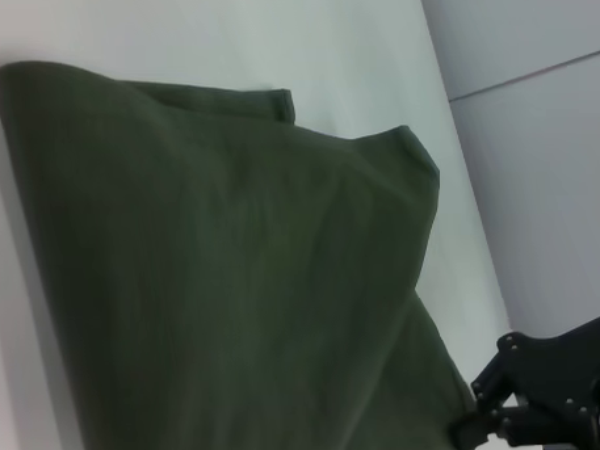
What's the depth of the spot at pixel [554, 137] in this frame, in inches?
33.2 inches
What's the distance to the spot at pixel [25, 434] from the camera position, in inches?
10.5 inches
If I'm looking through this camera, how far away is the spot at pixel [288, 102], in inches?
18.8 inches
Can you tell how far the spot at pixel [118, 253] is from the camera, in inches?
11.7 inches
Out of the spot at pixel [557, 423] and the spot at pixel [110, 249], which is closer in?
the spot at pixel [110, 249]
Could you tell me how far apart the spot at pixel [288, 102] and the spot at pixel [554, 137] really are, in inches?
18.0 inches
